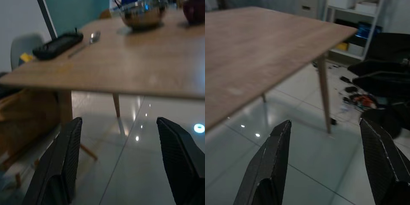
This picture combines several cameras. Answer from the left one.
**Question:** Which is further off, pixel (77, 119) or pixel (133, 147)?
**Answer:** Pixel (133, 147)

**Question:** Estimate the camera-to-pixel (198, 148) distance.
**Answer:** 3.1 inches

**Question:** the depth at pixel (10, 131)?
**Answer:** 21.9 inches

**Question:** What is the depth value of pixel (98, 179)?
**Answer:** 35.9 inches

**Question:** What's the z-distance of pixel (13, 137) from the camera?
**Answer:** 22.5 inches

